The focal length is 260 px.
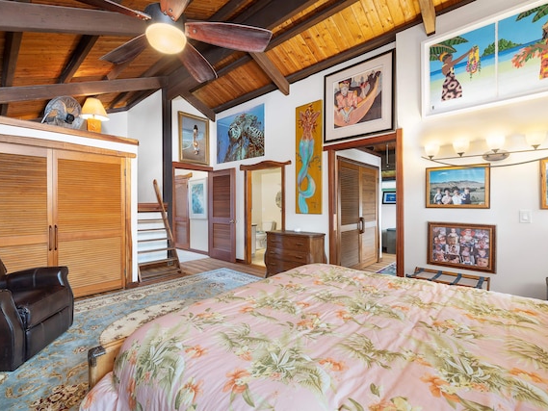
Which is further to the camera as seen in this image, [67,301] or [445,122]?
[445,122]

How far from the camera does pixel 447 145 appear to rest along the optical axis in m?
2.95

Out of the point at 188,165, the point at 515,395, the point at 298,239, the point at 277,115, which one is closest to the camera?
the point at 515,395

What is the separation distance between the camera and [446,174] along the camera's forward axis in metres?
2.94

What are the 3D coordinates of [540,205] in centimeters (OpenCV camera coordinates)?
(243, 0, 244)

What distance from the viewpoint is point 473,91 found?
8.98ft

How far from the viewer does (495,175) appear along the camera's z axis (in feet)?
8.74

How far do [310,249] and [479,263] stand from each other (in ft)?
6.39

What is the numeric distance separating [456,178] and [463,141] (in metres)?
0.39

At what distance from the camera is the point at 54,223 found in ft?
10.1

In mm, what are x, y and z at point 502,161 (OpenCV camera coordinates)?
(2245, -437, 2624)

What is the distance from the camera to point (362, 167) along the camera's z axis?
17.1 ft

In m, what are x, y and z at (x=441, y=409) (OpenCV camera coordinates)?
(0.44, 0.53, 0.69)

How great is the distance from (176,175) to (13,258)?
16.1 ft

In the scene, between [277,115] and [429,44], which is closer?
[429,44]

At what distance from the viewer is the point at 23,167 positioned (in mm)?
2860

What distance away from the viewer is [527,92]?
2.45 m

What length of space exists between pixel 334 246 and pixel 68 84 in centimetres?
496

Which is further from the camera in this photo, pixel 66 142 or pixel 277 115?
pixel 277 115

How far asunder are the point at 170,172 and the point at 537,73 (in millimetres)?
5457

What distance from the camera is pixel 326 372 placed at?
84 cm

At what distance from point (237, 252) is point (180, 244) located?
2.54 metres

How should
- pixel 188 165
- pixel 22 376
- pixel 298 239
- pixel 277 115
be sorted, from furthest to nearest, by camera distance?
pixel 188 165
pixel 277 115
pixel 298 239
pixel 22 376
